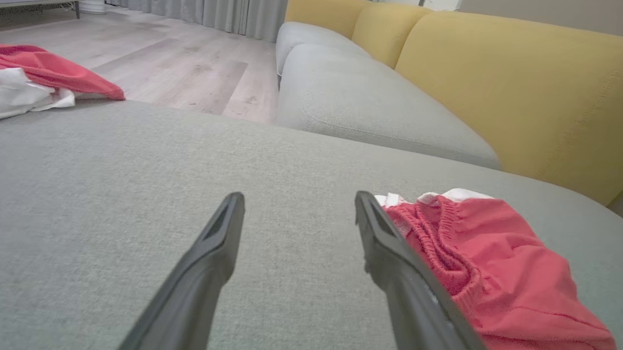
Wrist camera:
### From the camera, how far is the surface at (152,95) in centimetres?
Maybe 129.9 centimetres.

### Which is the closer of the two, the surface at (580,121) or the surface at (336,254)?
That would be the surface at (336,254).

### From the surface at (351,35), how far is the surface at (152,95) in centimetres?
It's about 198.5 centimetres.

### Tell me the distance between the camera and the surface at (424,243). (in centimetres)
It's roughly 22.0 centimetres from the lens.

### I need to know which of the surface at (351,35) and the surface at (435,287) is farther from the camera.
The surface at (351,35) is farther.

